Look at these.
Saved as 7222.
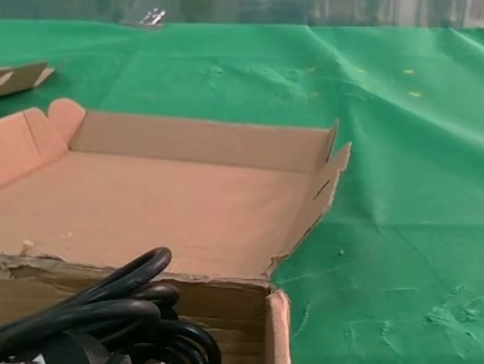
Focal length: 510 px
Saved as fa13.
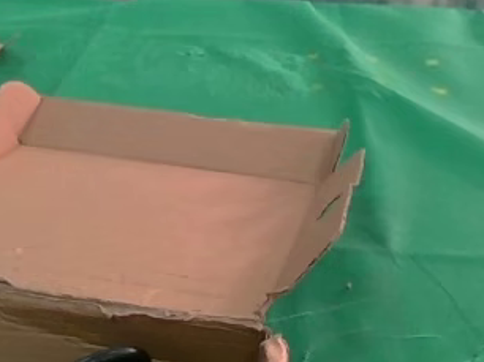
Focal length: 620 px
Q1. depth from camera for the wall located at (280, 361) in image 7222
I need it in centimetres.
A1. 21.6 centimeters

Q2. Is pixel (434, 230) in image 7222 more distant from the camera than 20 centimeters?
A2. yep

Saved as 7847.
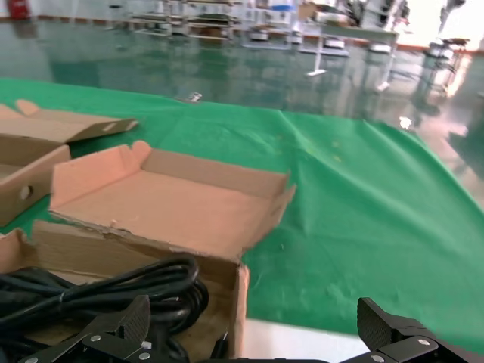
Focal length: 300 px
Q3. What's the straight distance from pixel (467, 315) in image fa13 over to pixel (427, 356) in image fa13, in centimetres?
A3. 3.7 centimeters

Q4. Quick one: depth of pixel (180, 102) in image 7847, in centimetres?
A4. 73.4 centimeters

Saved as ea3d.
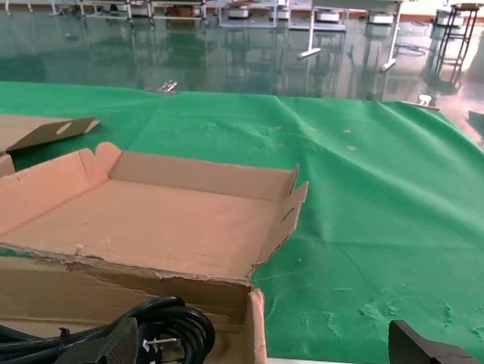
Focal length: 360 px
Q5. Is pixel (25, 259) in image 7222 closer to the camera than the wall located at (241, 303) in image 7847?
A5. nope

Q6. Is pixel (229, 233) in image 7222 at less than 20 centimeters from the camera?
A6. nope

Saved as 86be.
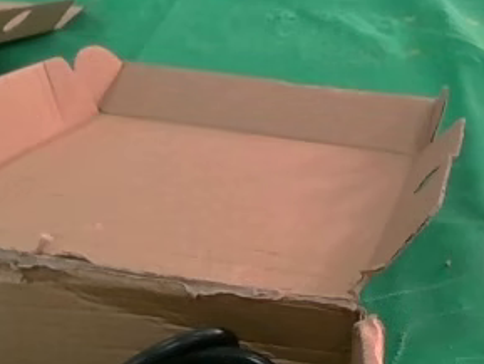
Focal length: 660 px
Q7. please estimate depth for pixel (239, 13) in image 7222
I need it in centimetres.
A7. 294.7 centimeters

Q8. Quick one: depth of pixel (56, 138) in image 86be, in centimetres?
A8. 43.5 centimeters

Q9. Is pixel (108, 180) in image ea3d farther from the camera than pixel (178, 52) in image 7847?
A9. nope

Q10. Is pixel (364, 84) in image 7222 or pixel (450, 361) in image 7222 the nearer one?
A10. pixel (450, 361) in image 7222

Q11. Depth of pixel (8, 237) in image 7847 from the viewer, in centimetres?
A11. 28.6 centimeters

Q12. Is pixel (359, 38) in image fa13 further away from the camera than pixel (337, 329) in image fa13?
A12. yep

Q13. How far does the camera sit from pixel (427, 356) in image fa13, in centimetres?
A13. 29.9 centimeters

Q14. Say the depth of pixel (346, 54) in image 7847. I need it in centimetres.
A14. 432.8 centimeters

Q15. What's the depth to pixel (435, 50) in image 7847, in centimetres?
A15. 419.9 centimeters

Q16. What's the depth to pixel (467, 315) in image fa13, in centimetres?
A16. 31.9 centimeters

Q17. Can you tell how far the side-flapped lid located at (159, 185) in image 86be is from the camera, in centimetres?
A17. 37.3 centimeters

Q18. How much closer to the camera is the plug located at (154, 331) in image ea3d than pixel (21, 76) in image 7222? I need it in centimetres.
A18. 28.8 centimeters

